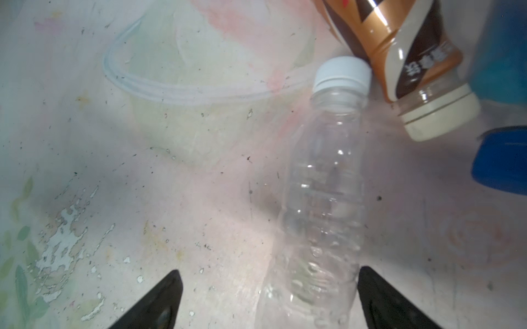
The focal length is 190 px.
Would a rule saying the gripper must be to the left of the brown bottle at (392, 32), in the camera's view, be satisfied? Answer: Yes.
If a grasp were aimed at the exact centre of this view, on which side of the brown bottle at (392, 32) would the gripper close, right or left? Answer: Left.
